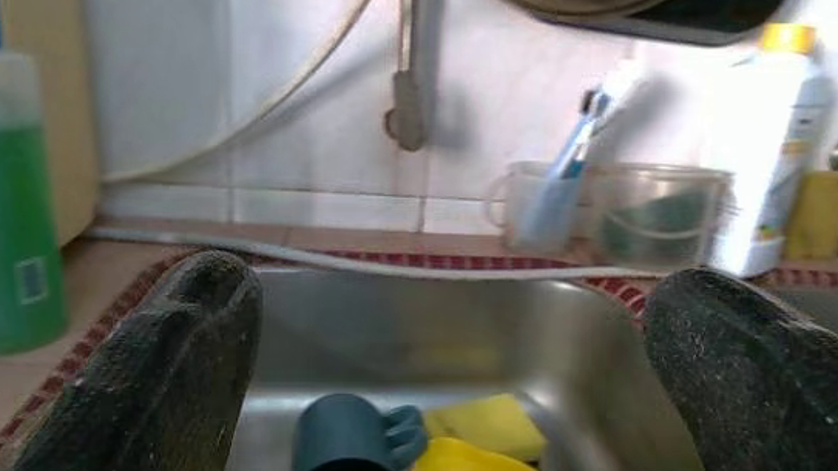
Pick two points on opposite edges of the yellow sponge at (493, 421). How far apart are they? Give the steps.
Physical size ≈ 9.5 cm
Opposite edges: (439, 407), (542, 434)
Size in the image = sqrt((542 - 439)^2 + (434 - 407)^2) = 106 px
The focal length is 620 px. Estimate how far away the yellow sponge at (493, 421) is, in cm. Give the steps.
Depth = focal length * physical size / size in the image = 620 * 9.5 / 106 = 55.6 cm
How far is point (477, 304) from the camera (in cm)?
57.4
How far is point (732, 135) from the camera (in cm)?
56.8
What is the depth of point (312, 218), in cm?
62.7
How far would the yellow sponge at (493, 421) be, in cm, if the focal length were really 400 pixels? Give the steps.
Depth = focal length * physical size / size in the image = 400 * 9.5 / 106 = 35.8 cm
